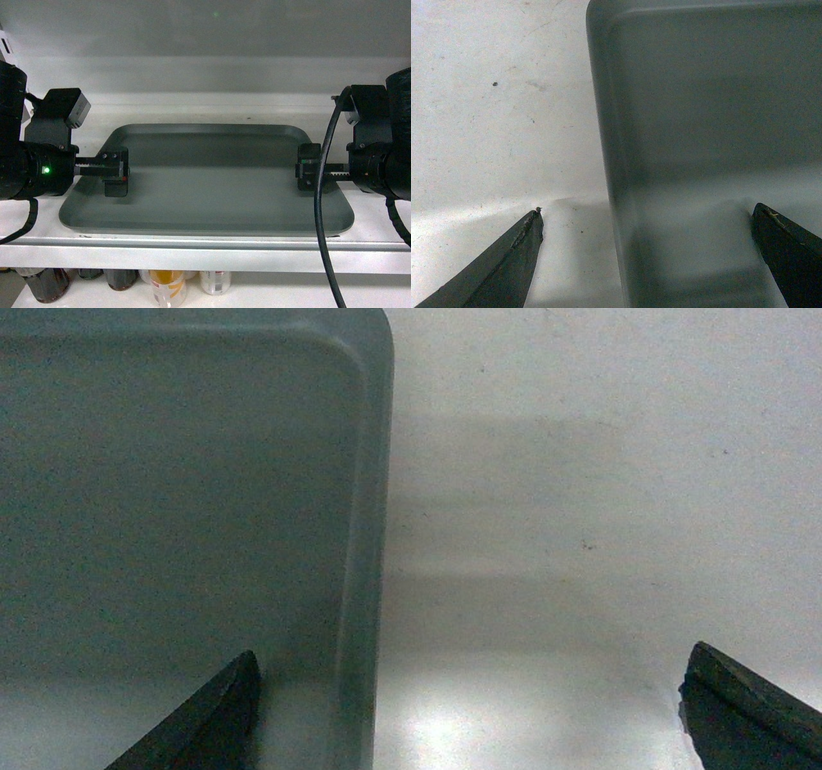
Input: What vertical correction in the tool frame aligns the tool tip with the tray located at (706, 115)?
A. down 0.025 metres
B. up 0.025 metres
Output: B
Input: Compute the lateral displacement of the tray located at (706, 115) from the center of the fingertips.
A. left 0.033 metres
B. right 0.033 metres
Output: B
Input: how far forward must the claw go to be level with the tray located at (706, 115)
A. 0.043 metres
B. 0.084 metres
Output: A
